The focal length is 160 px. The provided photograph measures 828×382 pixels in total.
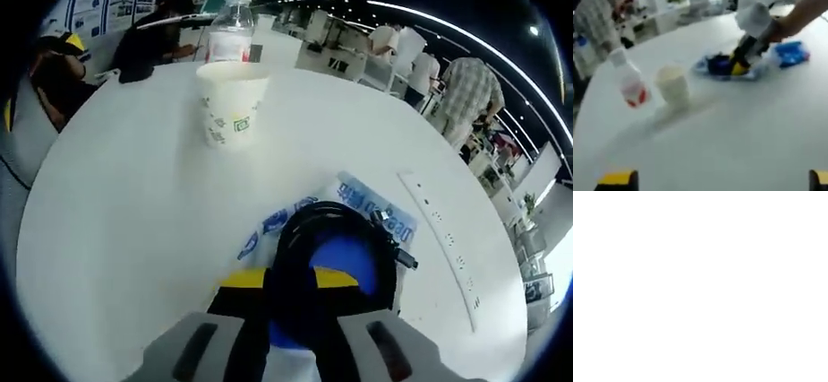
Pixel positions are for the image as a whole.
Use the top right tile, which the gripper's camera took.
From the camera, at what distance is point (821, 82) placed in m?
0.318

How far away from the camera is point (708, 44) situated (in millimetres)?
663

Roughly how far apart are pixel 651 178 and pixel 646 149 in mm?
68

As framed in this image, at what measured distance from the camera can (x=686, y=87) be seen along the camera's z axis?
341 millimetres

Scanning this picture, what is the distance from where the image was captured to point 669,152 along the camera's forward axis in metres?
0.275

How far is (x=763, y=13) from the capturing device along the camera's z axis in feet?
0.882

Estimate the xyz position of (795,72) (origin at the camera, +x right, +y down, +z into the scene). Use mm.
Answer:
(251, -67, 376)

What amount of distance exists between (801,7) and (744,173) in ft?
1.118

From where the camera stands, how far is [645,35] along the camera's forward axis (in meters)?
4.573

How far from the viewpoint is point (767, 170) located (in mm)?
202

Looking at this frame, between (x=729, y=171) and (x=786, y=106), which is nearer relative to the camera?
(x=729, y=171)

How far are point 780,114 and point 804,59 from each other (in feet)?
0.816

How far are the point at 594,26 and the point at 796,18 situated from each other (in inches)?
81.38

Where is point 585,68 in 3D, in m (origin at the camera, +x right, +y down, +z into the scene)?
(-2.559, -0.631, 2.848)

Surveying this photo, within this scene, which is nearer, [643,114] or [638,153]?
[638,153]

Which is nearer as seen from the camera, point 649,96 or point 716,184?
point 716,184

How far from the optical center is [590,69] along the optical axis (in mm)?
2859
